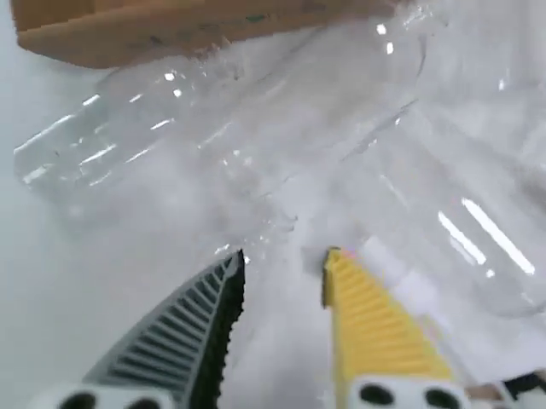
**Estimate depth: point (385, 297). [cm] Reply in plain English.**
Point (385, 297) lies at roughly 11.0 centimetres from the camera.

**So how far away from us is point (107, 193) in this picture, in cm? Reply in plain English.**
Looking through the camera, point (107, 193) is about 21.8 centimetres away.

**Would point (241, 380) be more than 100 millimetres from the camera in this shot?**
Yes.

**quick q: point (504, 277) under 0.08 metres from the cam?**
No.

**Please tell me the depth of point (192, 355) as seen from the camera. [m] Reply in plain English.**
The z-distance from the camera to point (192, 355) is 0.090 metres.

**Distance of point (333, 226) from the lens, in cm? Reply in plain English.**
From the viewpoint of this photo, point (333, 226) is 19.0 centimetres away.

